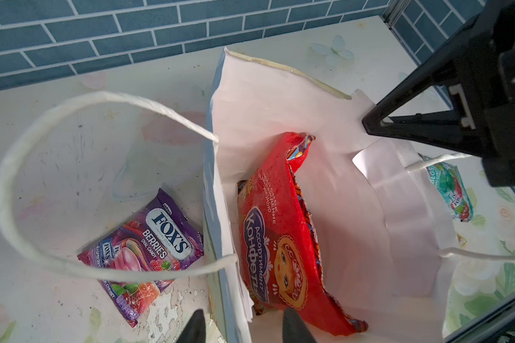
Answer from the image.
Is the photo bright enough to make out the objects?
Yes, it's well lit.
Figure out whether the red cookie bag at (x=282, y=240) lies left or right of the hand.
right
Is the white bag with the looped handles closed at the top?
No, its top is open.
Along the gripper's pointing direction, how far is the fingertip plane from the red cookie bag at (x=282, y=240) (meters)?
0.124
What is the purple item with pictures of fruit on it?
It is a packet of Fox's berry-flavoured sweets.
